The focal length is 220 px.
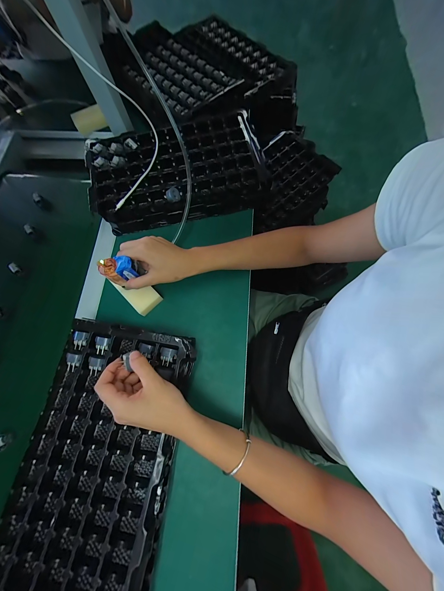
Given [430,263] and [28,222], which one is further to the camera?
[28,222]

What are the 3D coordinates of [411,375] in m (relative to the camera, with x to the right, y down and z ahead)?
(0.156, 0.066, 0.185)

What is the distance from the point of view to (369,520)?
25.4 centimetres

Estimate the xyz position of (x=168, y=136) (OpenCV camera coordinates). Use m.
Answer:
(-0.118, -0.351, 0.491)

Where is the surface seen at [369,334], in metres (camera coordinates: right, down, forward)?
(0.153, 0.041, 0.232)

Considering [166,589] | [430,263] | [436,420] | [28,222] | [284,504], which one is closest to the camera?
[436,420]

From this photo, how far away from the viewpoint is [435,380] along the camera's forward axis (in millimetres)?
165

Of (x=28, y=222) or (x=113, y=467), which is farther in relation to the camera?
(x=28, y=222)

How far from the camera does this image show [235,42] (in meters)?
0.64

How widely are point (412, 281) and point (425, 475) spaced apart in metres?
0.15

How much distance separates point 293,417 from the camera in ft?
1.41

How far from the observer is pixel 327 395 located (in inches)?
10.97

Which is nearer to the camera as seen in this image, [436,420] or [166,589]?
[436,420]

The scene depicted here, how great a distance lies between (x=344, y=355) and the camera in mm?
259

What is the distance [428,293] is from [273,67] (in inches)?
29.09

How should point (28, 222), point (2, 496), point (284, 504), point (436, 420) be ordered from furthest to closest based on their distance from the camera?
point (28, 222), point (2, 496), point (284, 504), point (436, 420)

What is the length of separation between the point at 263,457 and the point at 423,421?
21.2 cm

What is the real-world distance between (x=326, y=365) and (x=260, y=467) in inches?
6.34

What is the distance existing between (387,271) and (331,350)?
113 millimetres

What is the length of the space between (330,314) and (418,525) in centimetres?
19.9

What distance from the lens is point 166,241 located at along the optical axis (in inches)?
15.64

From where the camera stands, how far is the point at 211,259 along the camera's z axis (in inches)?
15.48

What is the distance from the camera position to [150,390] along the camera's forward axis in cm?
28.0
